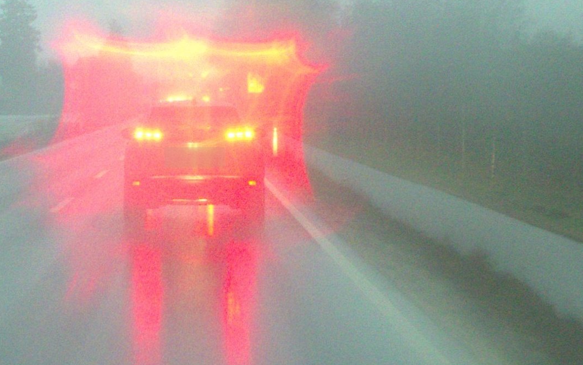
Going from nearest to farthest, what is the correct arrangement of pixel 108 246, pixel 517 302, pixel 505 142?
pixel 517 302, pixel 108 246, pixel 505 142

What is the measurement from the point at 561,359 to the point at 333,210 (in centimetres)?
1072

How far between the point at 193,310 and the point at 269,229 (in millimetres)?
1302

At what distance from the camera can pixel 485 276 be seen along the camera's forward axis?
1785cm

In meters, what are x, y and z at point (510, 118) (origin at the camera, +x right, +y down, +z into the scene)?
(5.45, -1.59, 47.19)

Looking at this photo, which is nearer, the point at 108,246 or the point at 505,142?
the point at 108,246

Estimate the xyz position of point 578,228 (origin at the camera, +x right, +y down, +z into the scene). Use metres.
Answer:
(3.91, 0.61, 25.87)

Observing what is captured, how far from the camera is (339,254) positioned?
769 inches

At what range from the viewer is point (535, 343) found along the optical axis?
533 inches

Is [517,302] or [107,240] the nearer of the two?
[517,302]

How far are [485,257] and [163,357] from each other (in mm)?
5208

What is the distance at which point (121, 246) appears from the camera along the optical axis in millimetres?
22136

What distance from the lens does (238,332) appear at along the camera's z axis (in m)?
22.3

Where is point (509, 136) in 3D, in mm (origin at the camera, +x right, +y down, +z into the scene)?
(5424, -1144, 47134)

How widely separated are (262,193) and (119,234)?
1.74 meters

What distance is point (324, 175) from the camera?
73.3 ft

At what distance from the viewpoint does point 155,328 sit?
875 inches

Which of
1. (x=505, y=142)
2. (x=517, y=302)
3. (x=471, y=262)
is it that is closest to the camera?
(x=517, y=302)

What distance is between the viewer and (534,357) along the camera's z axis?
40.4 feet

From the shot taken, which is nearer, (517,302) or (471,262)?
(517,302)

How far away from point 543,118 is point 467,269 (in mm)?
26571

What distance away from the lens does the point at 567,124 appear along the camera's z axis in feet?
146

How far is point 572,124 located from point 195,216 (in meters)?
23.4
